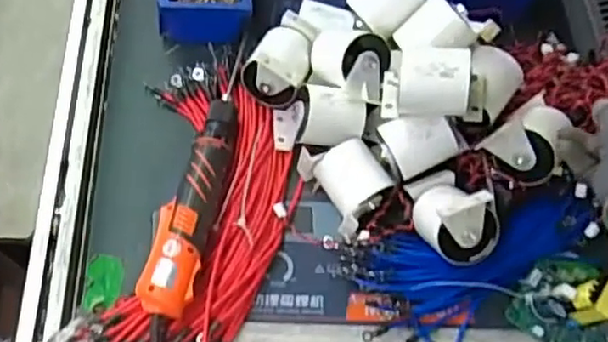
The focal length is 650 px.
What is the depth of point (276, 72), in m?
0.660
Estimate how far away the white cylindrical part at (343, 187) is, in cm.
66.1
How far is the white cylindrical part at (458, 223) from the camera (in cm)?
63.0
